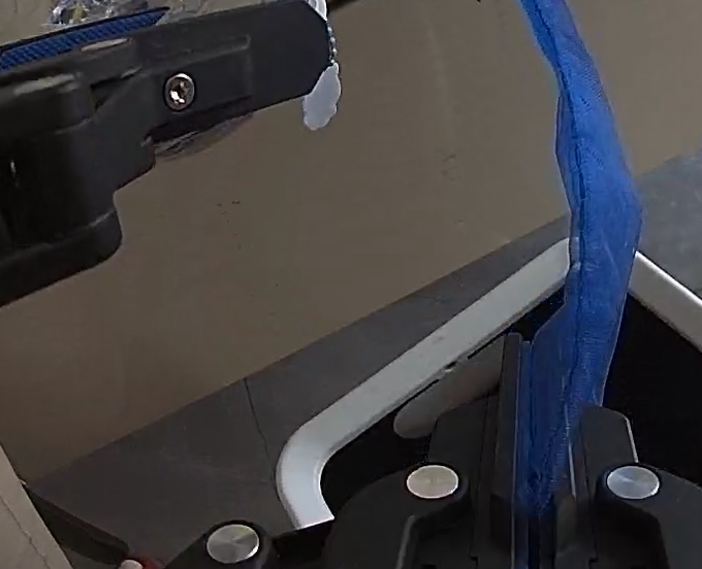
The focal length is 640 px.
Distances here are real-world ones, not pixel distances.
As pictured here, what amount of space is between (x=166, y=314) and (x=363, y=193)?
0.160 meters

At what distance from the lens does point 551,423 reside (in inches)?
3.49

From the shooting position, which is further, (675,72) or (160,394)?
(160,394)

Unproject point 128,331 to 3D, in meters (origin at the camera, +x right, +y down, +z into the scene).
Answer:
(-0.157, 0.035, 0.425)

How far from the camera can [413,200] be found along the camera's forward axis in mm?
422

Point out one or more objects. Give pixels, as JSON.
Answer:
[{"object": "limp blue mesh bag", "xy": [584, 147]}]

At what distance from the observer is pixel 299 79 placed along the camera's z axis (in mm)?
103

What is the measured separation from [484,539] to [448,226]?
38.3 centimetres

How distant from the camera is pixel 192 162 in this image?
0.353 m

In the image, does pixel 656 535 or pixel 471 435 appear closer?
pixel 656 535

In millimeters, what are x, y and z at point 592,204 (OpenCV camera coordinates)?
(35, -11, 87)

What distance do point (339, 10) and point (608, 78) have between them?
199mm

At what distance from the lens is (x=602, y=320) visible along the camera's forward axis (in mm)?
88

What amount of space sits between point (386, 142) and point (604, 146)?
0.994 ft

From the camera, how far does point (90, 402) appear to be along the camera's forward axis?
0.463 metres

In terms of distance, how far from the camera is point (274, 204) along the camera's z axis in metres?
0.391

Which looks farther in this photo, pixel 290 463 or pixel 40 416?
pixel 40 416

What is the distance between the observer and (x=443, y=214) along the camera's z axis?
0.438 m
